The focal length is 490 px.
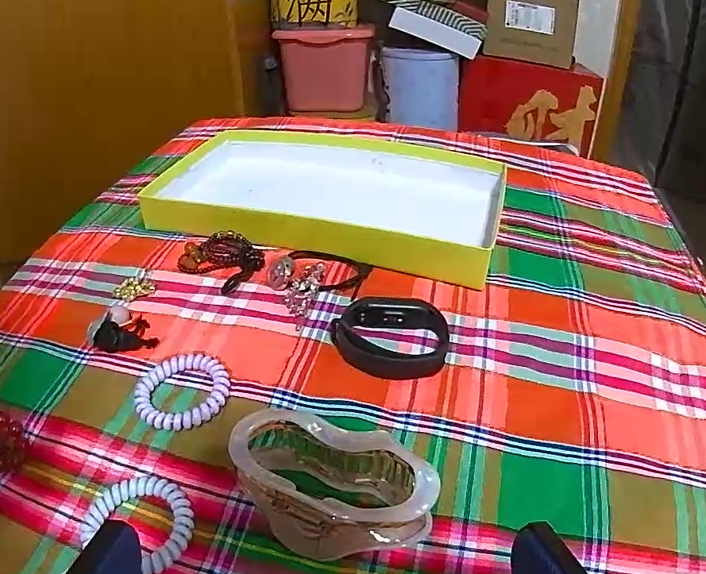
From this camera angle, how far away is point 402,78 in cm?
111.1

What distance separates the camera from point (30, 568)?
163mm

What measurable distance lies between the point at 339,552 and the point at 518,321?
0.619 feet

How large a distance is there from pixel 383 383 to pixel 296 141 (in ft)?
0.97

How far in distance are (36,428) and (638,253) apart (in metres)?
0.47

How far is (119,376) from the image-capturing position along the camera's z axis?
263 millimetres

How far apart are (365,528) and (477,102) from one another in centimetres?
122.6

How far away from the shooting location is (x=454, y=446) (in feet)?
0.75

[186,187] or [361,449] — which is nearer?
[361,449]

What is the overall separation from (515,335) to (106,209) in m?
0.38

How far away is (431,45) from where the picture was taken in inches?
42.01

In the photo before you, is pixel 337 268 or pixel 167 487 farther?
pixel 337 268

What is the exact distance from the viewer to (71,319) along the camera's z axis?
304 millimetres

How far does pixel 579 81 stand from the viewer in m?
1.14

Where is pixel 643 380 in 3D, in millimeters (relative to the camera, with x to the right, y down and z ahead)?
(183, 49, 264)

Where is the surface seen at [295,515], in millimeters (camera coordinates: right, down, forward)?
(-22, 88, 173)

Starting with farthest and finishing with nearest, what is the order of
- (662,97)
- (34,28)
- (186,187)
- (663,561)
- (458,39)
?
(662,97), (458,39), (34,28), (186,187), (663,561)

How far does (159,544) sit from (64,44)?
961 mm

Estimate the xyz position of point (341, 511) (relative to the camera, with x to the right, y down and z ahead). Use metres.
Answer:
(-0.004, 0.083, 0.168)

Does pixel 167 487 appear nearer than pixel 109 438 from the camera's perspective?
Yes

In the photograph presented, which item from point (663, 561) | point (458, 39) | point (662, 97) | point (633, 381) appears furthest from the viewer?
point (662, 97)

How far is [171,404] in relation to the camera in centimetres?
24.8

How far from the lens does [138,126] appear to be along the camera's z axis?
89.0 centimetres
